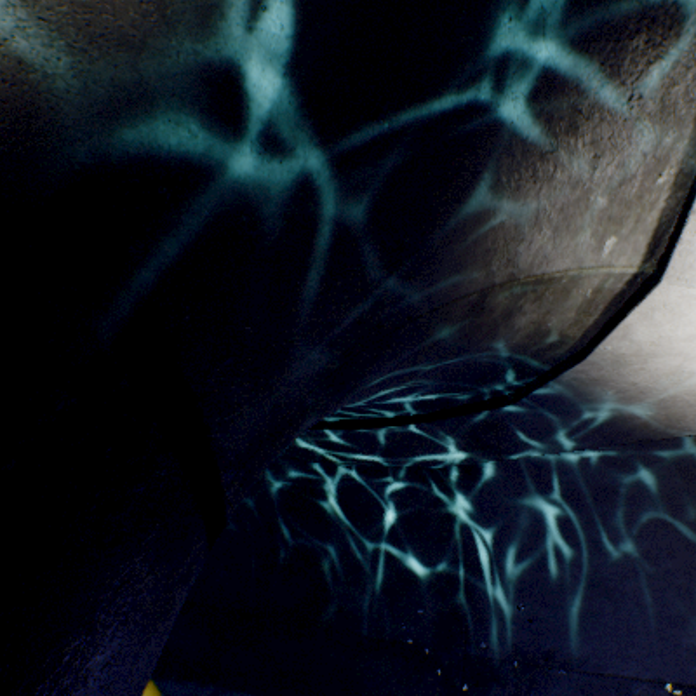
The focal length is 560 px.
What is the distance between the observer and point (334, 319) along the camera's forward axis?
7.57 feet

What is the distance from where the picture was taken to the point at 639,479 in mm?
4397

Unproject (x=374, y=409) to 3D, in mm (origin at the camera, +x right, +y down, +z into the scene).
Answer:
(243, 542, 4700)

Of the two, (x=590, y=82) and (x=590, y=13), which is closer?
(x=590, y=13)

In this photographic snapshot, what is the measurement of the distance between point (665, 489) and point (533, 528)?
1.40m

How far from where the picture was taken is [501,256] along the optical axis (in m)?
2.62

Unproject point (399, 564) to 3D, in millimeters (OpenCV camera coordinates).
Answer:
(615, 2577, 6297)

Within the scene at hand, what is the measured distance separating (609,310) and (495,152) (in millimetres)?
1439

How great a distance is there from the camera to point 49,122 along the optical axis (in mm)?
1664

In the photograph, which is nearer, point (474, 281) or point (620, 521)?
point (474, 281)

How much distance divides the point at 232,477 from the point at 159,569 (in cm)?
45

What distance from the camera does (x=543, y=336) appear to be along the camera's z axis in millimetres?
3347

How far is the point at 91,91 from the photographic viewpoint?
1.69 m

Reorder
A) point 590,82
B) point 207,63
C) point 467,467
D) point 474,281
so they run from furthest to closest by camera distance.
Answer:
point 467,467 → point 474,281 → point 590,82 → point 207,63

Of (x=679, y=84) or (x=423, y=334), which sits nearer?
(x=679, y=84)

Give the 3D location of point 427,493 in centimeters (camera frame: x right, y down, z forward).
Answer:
(87, 159, 585)

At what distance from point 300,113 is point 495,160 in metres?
0.78

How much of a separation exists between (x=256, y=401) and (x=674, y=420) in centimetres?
306

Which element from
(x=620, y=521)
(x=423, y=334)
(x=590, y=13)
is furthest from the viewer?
(x=620, y=521)

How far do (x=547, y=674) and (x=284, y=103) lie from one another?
5.59m

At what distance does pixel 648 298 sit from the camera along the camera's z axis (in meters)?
2.85

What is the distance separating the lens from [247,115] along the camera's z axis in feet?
6.02

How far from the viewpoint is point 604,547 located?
4827 millimetres
